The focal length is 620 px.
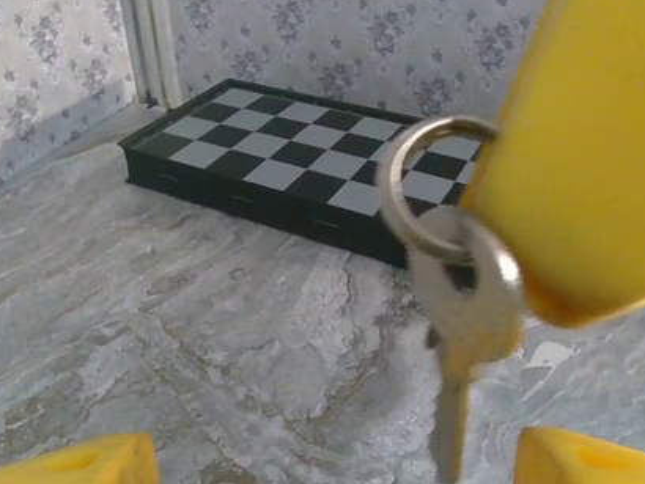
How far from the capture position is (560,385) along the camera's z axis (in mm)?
391

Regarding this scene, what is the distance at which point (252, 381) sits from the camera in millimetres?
396

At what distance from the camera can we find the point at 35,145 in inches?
25.87

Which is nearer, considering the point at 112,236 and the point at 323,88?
the point at 112,236

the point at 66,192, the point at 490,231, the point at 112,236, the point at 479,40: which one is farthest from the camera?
the point at 479,40

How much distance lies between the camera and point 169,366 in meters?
0.41

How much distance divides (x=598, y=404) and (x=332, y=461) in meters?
0.17

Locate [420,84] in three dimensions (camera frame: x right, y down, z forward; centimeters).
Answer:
(10.8, -17.4, 67.5)

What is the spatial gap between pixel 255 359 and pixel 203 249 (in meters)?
0.13

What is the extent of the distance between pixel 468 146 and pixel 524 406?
26.3 centimetres

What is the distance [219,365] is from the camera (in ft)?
1.33

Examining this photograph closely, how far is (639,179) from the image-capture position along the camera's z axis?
0.05 m

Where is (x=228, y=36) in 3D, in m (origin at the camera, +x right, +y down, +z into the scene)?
(-0.113, -0.247, 0.739)

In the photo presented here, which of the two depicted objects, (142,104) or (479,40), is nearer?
(479,40)

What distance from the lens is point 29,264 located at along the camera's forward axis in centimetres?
49.1

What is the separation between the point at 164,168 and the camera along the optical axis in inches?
21.85

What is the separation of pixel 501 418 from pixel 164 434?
0.20 meters
